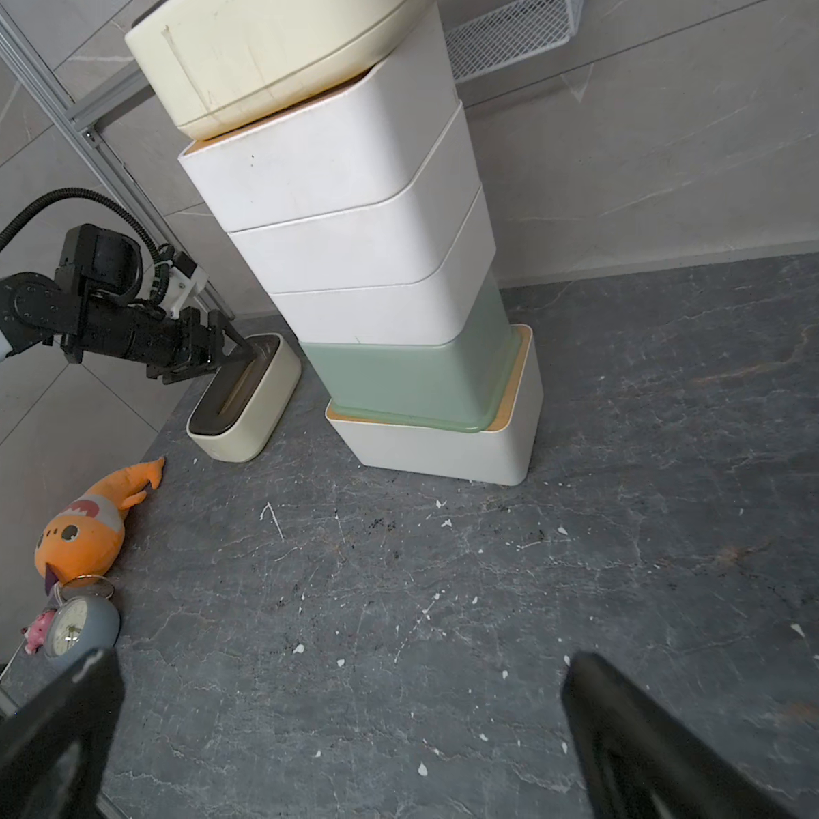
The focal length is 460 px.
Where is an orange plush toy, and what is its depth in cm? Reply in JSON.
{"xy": [93, 525], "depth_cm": 65.0}
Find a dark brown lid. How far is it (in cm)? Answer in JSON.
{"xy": [237, 400], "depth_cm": 66.8}
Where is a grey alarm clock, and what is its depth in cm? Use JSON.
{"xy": [79, 626], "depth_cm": 57.2}
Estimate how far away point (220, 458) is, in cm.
68.7
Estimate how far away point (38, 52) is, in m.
0.710
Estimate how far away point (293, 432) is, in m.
0.677
